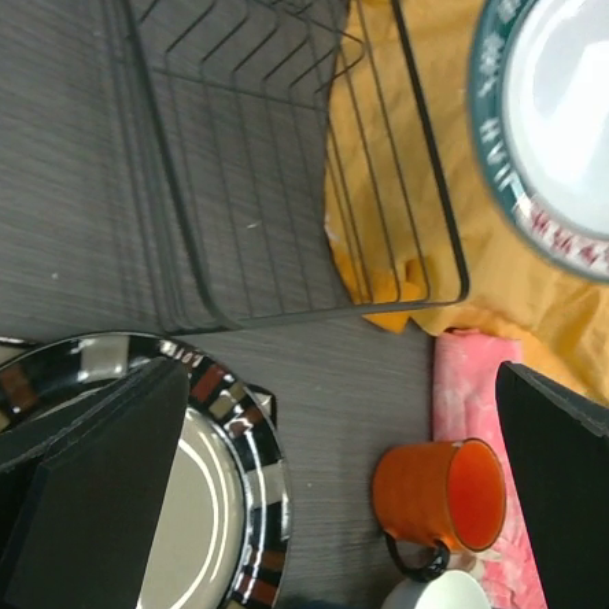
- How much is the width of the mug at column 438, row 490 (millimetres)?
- around 111 mm
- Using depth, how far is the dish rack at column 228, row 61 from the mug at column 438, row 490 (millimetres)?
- around 401 mm
